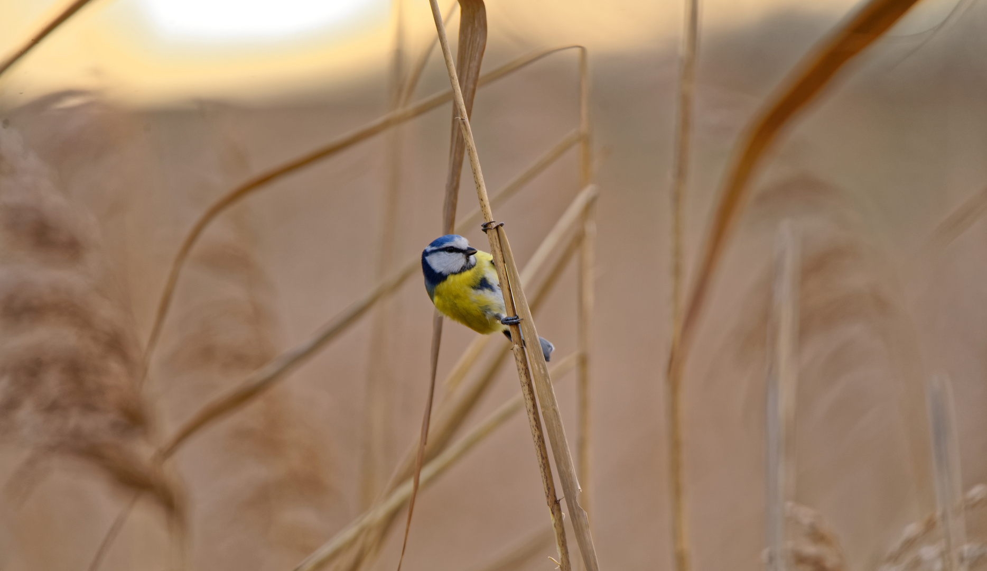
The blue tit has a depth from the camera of 339 millimetres.
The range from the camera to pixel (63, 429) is 390 millimetres.
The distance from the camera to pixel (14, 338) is 402 millimetres.
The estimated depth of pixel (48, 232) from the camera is 402 millimetres.
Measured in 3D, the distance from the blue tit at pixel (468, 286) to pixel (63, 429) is 274 millimetres.
